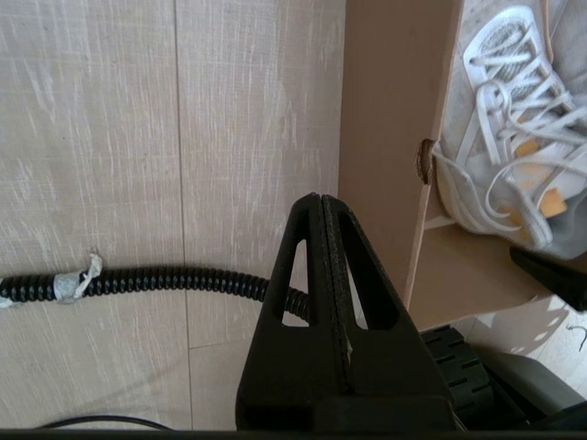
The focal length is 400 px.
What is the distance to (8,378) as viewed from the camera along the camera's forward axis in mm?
333

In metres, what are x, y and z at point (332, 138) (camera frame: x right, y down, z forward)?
(0.032, -0.068, 0.333)

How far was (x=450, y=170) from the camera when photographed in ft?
1.038

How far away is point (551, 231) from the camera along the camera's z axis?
307 mm

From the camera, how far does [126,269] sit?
32.1cm

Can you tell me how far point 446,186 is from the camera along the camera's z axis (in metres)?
0.333

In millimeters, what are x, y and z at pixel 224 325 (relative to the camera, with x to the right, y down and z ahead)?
(-68, 104, 389)

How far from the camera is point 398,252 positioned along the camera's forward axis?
25.1 cm

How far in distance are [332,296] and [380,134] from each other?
0.197m

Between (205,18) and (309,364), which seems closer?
(309,364)

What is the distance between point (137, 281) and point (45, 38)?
0.180m

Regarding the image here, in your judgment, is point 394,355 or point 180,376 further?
point 180,376

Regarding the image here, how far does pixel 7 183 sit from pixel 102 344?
0.163m

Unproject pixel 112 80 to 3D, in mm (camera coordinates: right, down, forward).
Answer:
(-119, -91, 258)

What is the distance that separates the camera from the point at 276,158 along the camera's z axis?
1.066 feet

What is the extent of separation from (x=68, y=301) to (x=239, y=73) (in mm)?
222

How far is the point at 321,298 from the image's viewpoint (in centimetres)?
8.5

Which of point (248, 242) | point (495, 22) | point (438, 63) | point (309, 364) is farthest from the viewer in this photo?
point (248, 242)

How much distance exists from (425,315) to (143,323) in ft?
0.797

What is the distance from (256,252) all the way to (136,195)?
0.116 metres

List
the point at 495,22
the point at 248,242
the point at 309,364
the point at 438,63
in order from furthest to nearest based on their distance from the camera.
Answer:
the point at 248,242
the point at 495,22
the point at 438,63
the point at 309,364

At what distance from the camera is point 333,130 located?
330 millimetres

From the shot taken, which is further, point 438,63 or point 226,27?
point 226,27
